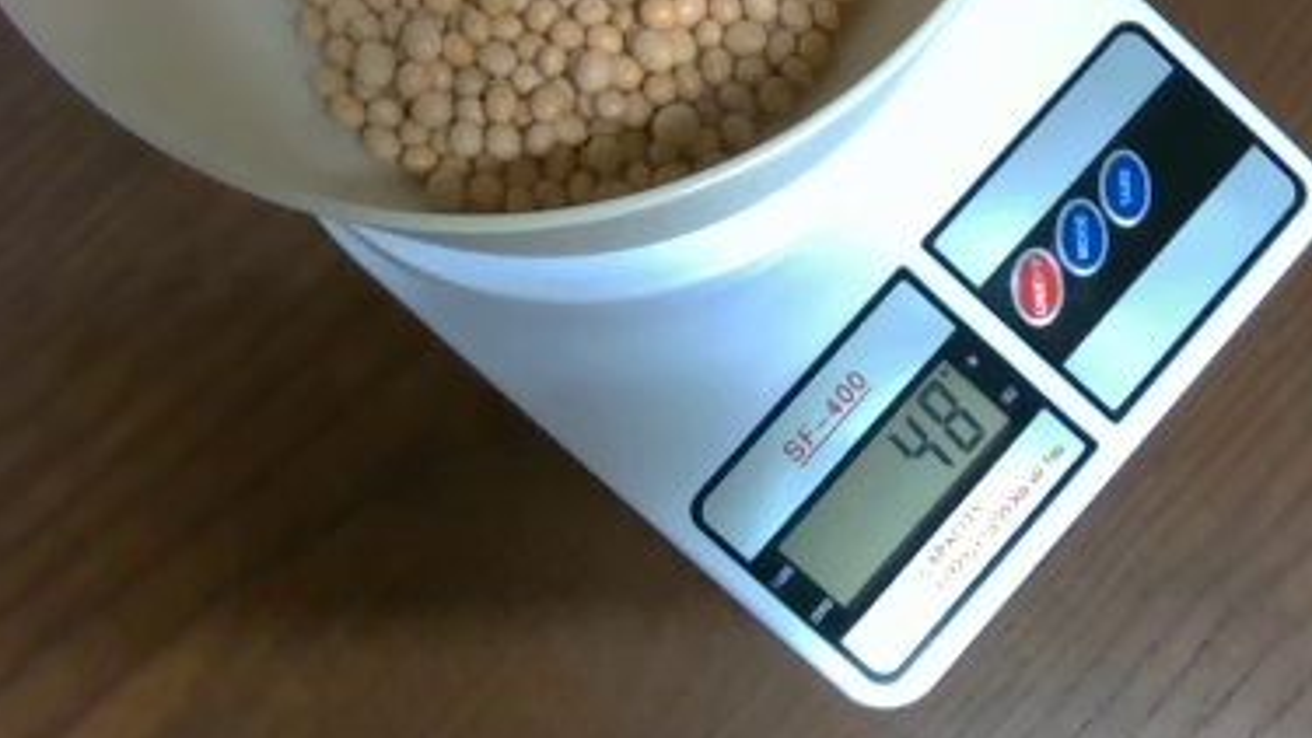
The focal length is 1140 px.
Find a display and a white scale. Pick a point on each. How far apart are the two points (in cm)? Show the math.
Display: at (939, 435), depth ≈ 23.8 cm
White scale: at (862, 414), depth ≈ 23.7 cm
Offset across the image ≈ 1.7 cm
Depth offset = 23.8 - 23.7 = 0.1 cm
Straight-line distance = √(offset across the image² + depth offset²) = √(1.7² + 0.1²) = 1.7 cm
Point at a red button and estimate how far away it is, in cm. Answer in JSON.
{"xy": [1033, 271], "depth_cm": 24.2}
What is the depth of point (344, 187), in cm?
19.9
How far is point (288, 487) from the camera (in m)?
0.253
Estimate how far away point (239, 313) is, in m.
0.256
